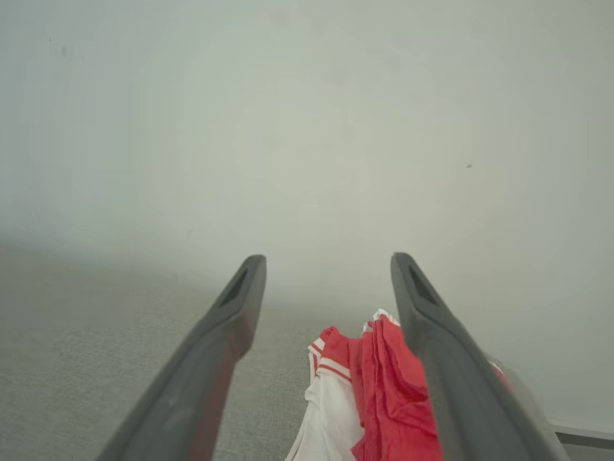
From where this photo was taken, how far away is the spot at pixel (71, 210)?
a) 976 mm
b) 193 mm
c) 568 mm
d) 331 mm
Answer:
c
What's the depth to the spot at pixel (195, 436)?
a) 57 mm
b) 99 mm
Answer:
a
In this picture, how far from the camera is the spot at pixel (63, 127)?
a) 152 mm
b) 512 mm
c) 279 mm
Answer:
b
